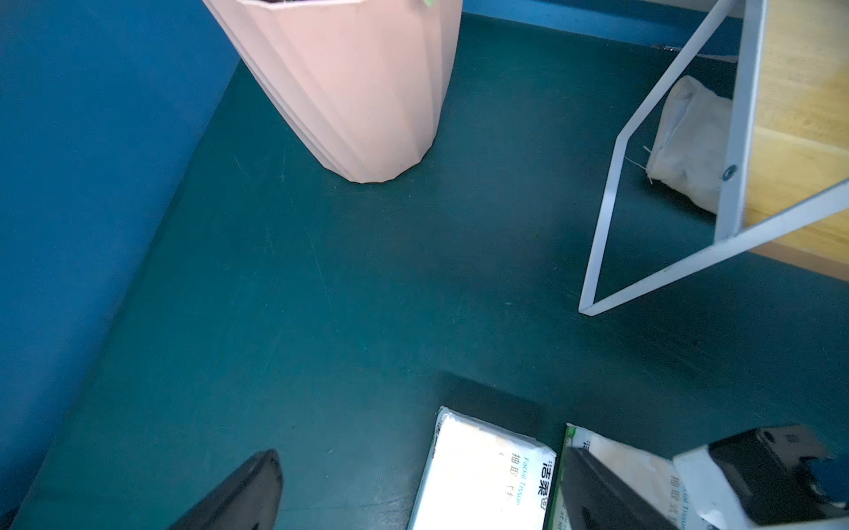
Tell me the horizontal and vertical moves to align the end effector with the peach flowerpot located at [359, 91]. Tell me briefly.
It needs 1.6 inches to the left and 4.0 inches up.
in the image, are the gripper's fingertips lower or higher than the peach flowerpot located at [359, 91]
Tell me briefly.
The gripper's fingertips are lower in the image.
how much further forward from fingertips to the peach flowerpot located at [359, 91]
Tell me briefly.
Estimated 6.4 inches.
